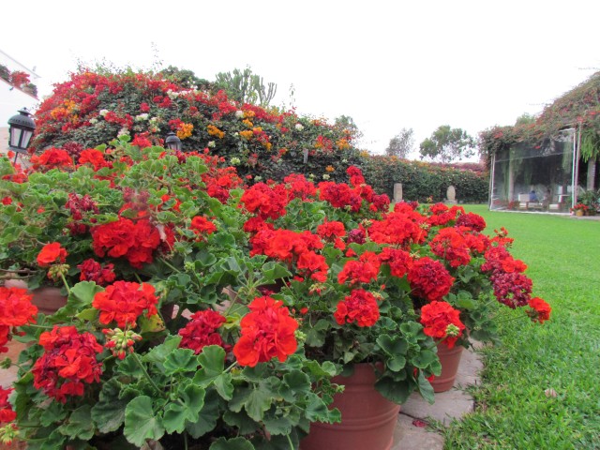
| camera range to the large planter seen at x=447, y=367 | 2449mm |
